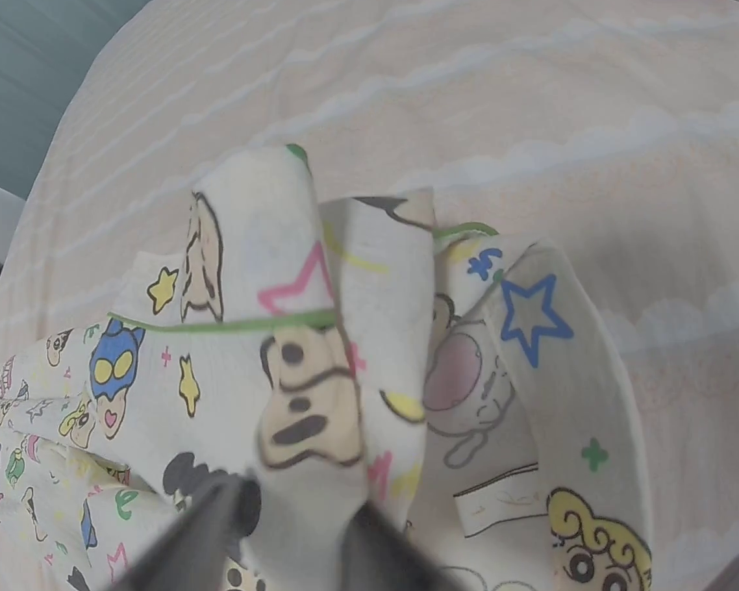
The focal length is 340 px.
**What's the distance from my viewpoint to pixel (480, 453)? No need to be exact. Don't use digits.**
eleven centimetres

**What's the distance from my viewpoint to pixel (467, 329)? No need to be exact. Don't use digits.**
thirteen centimetres

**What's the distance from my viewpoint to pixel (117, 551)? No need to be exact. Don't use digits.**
ten centimetres

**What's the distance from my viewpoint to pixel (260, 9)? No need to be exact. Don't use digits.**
thirty centimetres

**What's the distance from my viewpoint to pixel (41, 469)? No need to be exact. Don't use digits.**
fifteen centimetres

